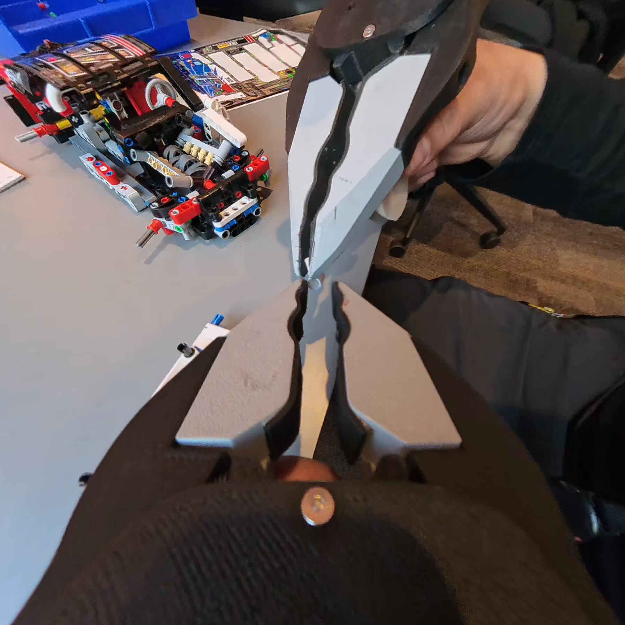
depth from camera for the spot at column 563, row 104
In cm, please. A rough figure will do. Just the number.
16
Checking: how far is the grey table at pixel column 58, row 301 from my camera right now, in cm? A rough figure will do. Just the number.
19
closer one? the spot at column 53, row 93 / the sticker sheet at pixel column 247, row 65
spot at column 53, row 93
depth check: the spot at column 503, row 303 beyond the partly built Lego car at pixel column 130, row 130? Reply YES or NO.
YES
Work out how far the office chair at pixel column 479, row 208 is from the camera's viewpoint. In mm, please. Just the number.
1038
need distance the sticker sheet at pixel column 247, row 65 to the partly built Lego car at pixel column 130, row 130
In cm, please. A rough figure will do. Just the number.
25
